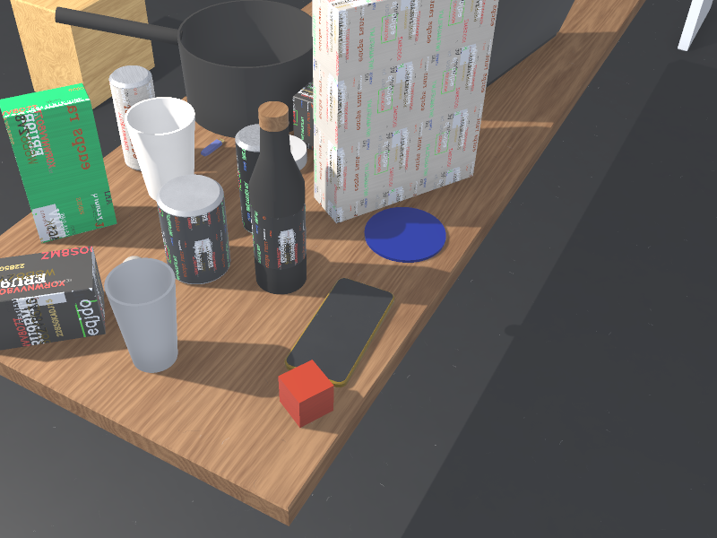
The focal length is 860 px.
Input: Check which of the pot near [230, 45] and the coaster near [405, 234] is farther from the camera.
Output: Seen from the camera, of the pot near [230, 45] and the coaster near [405, 234] the further one is the pot.
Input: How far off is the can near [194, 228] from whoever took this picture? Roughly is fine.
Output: The photo places the can near [194, 228] at a depth of 0.94 metres.
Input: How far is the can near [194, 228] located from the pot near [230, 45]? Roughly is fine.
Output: Straight-line distance, the can near [194, 228] to the pot near [230, 45]: 0.49 metres.
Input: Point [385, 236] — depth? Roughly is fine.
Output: The distance between the camera and point [385, 236] comes out to 1.07 metres.
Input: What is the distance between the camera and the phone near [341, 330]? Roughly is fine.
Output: The depth of the phone near [341, 330] is 0.94 metres.
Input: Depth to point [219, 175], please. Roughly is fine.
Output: The distance between the camera and point [219, 175] comes out to 1.15 metres.
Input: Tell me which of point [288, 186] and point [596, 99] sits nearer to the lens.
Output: Of point [288, 186] and point [596, 99], nearest the camera position is point [288, 186].
